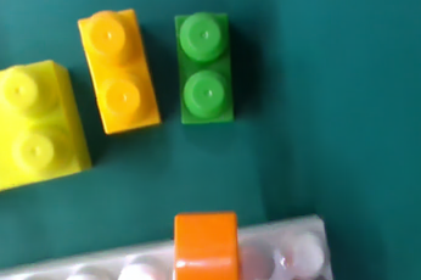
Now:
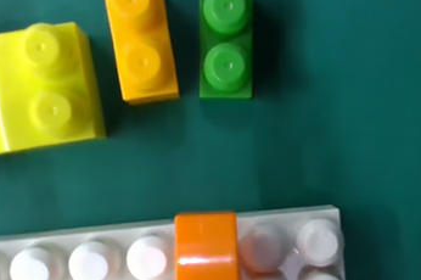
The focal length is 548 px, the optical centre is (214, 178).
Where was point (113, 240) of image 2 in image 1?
[102, 270]
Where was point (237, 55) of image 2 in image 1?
[216, 82]
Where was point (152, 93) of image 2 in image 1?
[134, 124]
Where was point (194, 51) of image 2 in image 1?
[173, 78]
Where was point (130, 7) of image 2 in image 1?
[107, 45]
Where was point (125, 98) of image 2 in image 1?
[108, 131]
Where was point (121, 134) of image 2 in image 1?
[106, 162]
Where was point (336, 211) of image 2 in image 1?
[320, 222]
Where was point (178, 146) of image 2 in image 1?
[162, 171]
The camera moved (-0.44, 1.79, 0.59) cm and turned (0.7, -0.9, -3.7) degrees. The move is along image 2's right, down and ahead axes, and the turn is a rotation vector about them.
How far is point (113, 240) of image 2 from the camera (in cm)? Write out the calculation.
Same point in image 1: (102, 270)
Lens distortion: small
Corrected for the turn = (102, 270) rotated by (-0.7, 0.9, 3.7) degrees = (105, 269)
Shift in y = 269 - 240 = 29 px
Pixels from centre = 269 - 178 = 91 px
Depth = (focal length × move down - pixels from centre × move ahead) / shift = (548 × 1.79 - 91 × 0.59) / 29 = (980.92 - 53.69) / 29 = 927.23 / 29 = 32.0 cm
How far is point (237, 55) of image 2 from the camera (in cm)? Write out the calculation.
Same point in image 1: (216, 82)
Lens distortion: small
Corrected for the turn = (216, 82) rotated by (-0.7, 0.9, 3.7) degrees = (231, 89)
Shift in y = 89 - 55 = 34 px
Pixels from centre = 89 - 178 = -89 px
Depth = (focal length × move down - pixels from centre × move ahead) / shift = (548 × 1.79 - (-89) × 0.59) / 34 = (980.92 - (-52.51)) / 34 = 1033.43 / 34 = 30.4 cm
